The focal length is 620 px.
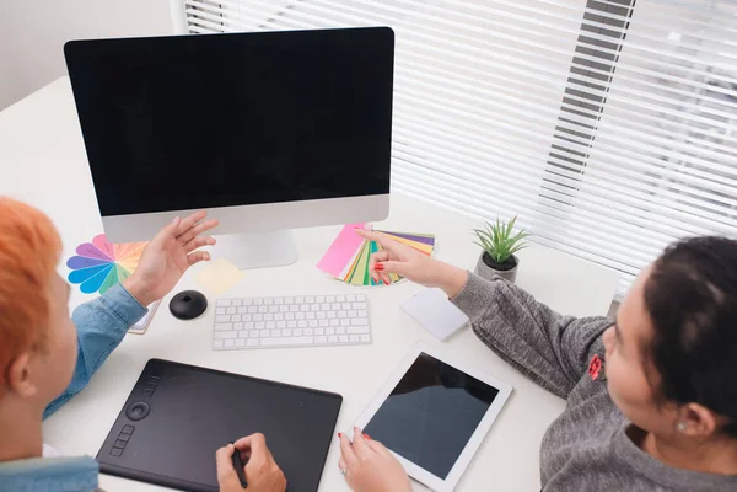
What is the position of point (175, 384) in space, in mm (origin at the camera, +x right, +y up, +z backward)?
(-319, -228, -1027)

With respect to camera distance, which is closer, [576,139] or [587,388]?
[587,388]

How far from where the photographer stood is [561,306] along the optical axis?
4.11 ft

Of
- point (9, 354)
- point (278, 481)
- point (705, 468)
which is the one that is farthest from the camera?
point (278, 481)

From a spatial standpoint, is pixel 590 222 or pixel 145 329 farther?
pixel 590 222

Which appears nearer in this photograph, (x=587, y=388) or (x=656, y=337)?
(x=656, y=337)

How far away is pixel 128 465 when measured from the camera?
0.91 metres

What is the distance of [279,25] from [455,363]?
1203 mm

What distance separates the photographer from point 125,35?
79.4 inches

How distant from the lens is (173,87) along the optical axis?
1012mm

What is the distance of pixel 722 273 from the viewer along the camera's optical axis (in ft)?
2.11

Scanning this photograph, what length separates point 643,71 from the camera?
138 cm

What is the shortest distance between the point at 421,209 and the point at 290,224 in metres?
0.39

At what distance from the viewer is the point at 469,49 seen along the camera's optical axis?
157 cm

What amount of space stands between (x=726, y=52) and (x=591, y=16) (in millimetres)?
294

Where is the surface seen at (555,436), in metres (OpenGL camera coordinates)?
(0.29, -0.29, -0.95)

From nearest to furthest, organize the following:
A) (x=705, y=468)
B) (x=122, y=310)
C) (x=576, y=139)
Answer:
(x=705, y=468), (x=122, y=310), (x=576, y=139)

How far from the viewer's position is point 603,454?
834 millimetres

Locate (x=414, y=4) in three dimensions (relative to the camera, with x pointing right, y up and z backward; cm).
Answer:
(12, 62, -159)

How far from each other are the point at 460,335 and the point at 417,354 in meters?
0.10

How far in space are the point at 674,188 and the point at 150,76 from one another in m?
1.21

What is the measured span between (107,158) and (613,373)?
0.85 meters

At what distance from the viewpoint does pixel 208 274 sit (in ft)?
4.10
